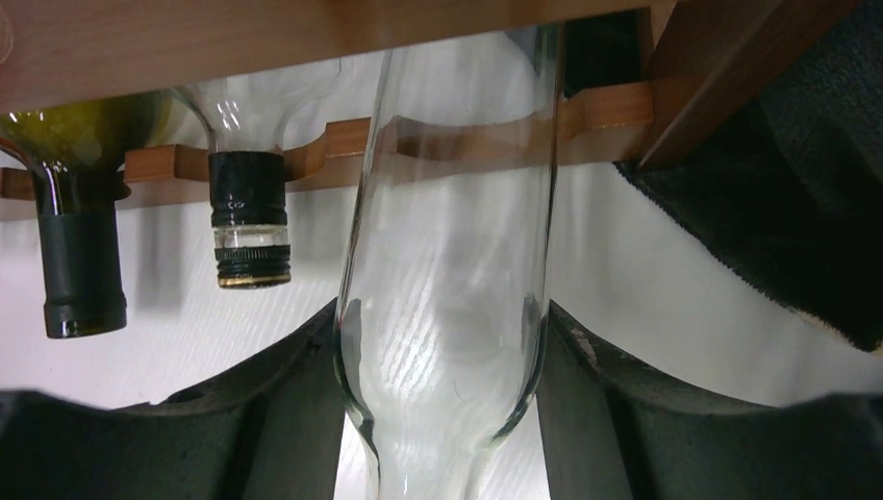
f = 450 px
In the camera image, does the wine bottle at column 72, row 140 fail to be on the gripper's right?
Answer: Yes
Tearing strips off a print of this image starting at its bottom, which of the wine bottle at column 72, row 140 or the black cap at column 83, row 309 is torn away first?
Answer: The black cap
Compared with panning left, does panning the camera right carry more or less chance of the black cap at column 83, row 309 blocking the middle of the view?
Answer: Less
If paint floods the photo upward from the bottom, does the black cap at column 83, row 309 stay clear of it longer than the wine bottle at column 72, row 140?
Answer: No
